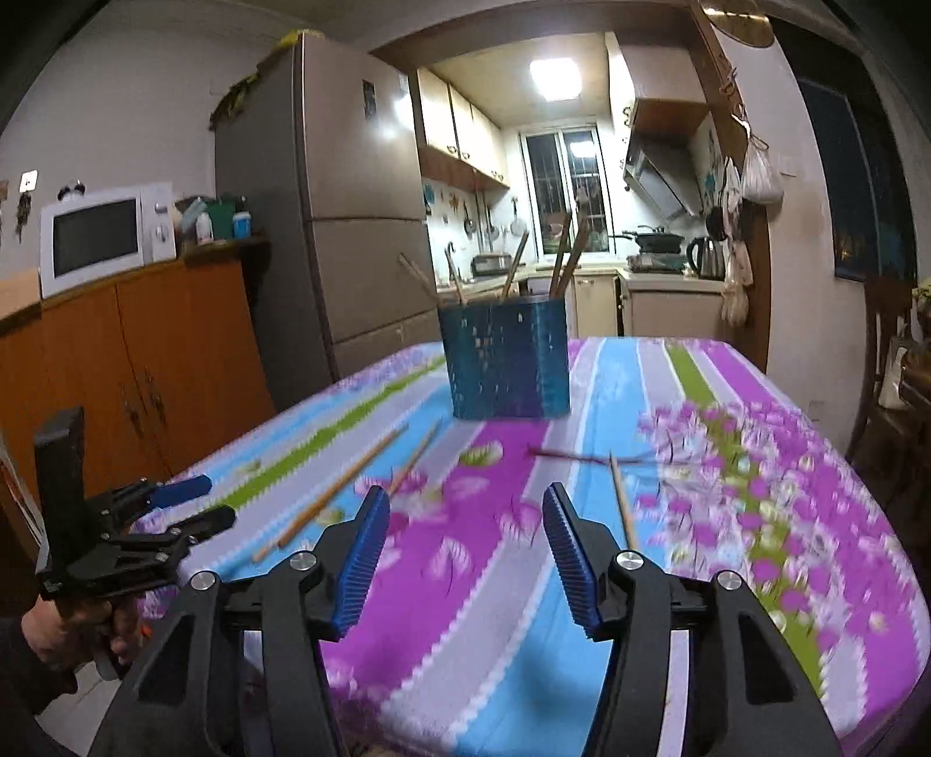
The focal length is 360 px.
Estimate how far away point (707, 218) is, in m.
1.039
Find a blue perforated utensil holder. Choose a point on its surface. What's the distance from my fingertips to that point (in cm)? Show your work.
Where the fingertips would meet: pixel (466, 495), depth ≈ 12.9 cm
Blue perforated utensil holder: pixel (505, 350), depth ≈ 38.6 cm
Forward = object depth − fingertip depth = 38.6 − 12.9 = 25.7 cm
Right of the fingertips ≈ 4.5 cm
Down from the fingertips ≈ -8.6 cm
Total distance = √(forward² + right² + down²) = √(25.7² + 4.5² + (-8.6)²) = 27.5 cm
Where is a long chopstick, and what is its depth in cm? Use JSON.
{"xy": [315, 508], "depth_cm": 28.8}
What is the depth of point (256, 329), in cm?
106.8
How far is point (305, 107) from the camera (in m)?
0.674
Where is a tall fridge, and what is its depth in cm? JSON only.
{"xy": [318, 148], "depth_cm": 75.4}
